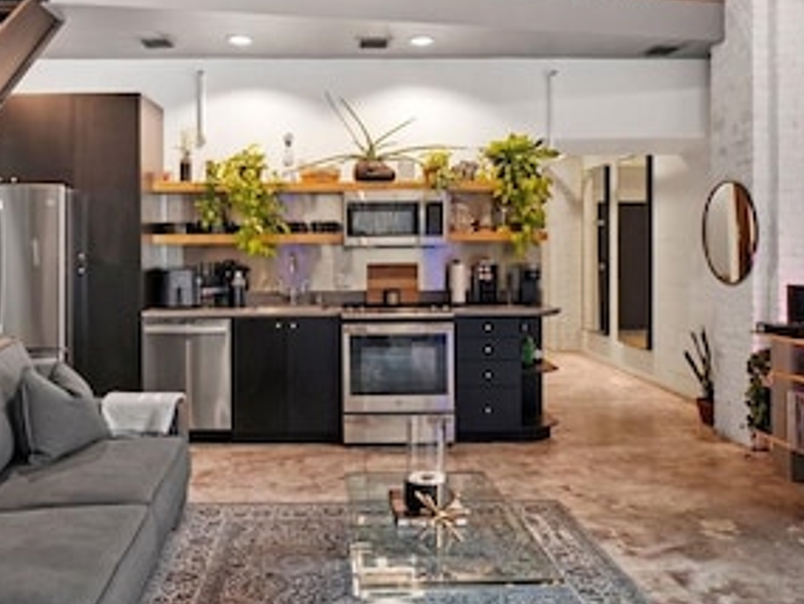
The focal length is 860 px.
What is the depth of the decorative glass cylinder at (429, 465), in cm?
337.1
